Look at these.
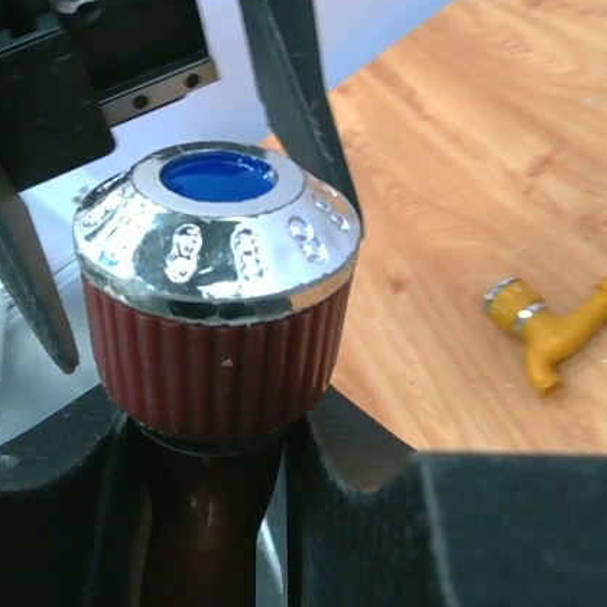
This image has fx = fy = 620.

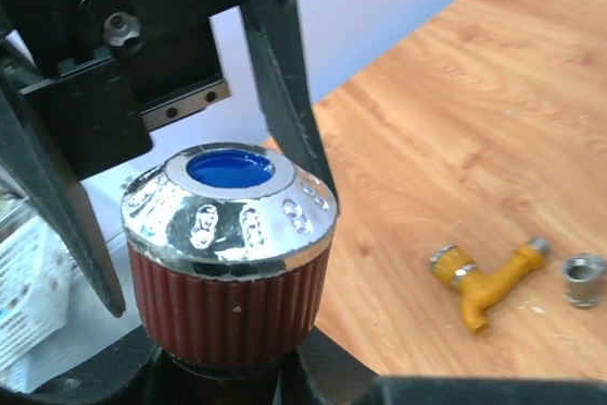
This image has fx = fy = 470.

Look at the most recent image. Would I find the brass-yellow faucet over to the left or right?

Right.

